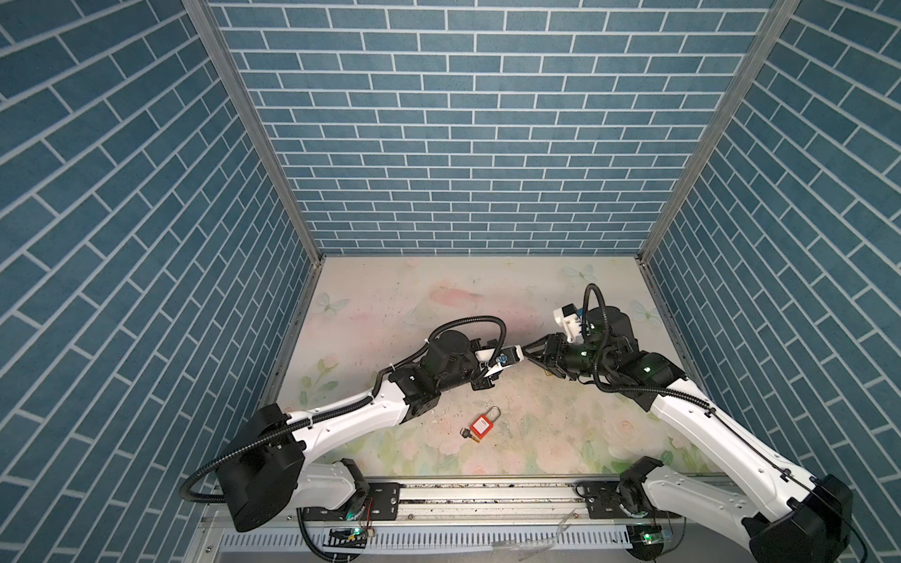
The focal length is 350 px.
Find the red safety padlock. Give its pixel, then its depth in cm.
(480, 428), 83.8 cm
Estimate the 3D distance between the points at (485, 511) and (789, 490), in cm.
53.9
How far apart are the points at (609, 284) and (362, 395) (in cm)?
92.7
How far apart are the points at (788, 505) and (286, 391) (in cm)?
100.3
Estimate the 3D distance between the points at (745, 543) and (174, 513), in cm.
97.1
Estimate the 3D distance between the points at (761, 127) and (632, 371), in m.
0.685
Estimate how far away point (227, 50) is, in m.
0.775
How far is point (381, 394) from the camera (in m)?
0.552
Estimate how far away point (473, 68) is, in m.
0.804
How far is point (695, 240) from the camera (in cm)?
100.6
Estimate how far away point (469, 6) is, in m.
0.715
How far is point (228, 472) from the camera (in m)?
0.431
